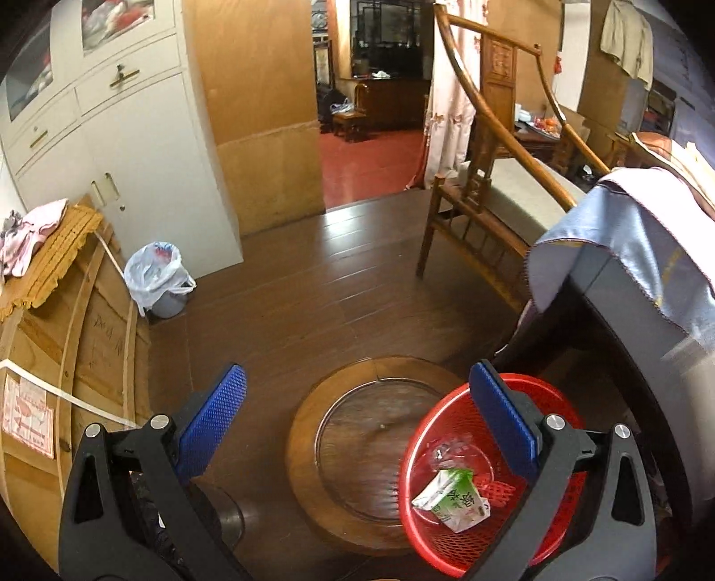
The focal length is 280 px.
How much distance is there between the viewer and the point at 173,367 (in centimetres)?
79.3

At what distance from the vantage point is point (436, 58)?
111.3 centimetres

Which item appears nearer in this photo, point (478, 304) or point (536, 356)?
point (536, 356)

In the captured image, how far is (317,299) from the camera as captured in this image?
103.2cm

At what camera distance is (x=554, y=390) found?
21.9 centimetres

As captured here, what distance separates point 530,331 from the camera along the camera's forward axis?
30.1 centimetres

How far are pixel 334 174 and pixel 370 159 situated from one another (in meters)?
0.435

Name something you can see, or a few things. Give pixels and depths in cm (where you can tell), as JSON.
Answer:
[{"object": "white bag", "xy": [154, 277], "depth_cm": 82.1}, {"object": "green tea carton", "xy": [452, 498]}, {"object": "red mesh basket", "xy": [418, 528]}, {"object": "wooden chair", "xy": [483, 188], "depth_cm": 63.2}, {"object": "white cabinet", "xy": [148, 148], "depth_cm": 62.3}, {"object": "round wooden tray", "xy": [362, 447], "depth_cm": 34.5}]

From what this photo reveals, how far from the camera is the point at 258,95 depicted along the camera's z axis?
0.981 m

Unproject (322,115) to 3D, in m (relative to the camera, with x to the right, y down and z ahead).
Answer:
(-0.458, -2.158, 2.988)

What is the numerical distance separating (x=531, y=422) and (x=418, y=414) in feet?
1.172

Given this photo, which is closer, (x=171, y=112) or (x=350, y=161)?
(x=171, y=112)

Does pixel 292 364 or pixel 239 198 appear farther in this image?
pixel 239 198

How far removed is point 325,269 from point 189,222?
0.599 metres

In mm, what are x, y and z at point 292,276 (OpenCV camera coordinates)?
(-273, -42, 1115)

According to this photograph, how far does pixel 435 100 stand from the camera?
4.311 feet

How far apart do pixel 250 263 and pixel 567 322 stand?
3.864ft

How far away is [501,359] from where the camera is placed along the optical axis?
14.80 inches
